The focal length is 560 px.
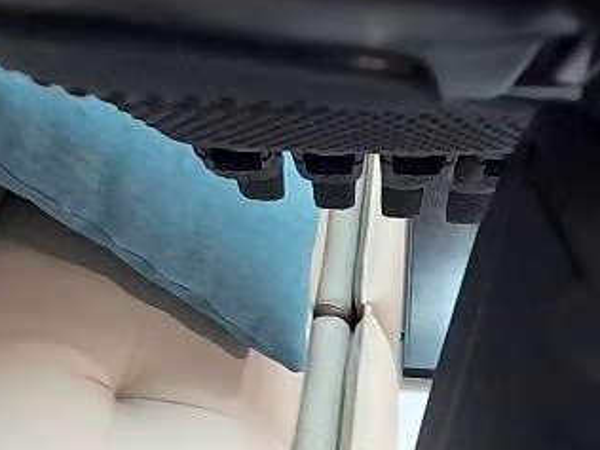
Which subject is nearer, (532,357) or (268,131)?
(532,357)

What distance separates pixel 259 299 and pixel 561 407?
1.343ft

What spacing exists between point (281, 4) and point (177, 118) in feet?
0.100

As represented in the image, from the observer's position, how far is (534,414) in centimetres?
5.5

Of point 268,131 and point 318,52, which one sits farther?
point 268,131

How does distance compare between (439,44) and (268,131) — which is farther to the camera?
(268,131)

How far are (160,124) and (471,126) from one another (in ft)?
0.137

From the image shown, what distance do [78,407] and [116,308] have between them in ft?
0.296

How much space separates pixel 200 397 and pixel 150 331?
0.074 metres

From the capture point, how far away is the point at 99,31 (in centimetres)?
5.7

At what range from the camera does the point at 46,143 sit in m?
0.410

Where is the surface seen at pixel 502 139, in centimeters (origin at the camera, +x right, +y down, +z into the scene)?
(2.4, -1.0, 6.7)

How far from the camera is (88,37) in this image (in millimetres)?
58

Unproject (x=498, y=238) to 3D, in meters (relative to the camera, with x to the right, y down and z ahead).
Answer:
(0.021, 0.001, 0.059)

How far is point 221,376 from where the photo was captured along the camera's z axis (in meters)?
0.517

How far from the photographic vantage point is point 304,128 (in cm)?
7.4

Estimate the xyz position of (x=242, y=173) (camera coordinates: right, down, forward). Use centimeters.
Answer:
(-1.1, -1.0, 11.7)

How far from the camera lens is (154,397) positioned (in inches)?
19.13

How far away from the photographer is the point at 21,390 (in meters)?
0.451

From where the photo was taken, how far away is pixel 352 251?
0.722m

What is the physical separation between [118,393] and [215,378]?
80mm
